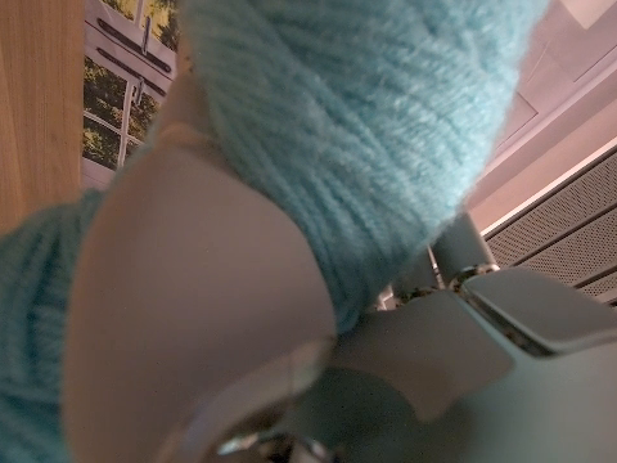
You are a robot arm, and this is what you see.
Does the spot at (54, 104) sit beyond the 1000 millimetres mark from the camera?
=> No
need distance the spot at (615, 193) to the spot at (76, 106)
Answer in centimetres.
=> About 157.8 centimetres
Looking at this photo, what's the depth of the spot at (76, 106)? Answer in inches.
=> About 22.7 inches
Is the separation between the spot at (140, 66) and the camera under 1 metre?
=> Yes
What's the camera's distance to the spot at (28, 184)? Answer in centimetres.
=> About 54.1 centimetres
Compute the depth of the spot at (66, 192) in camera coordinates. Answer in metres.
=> About 0.677 metres
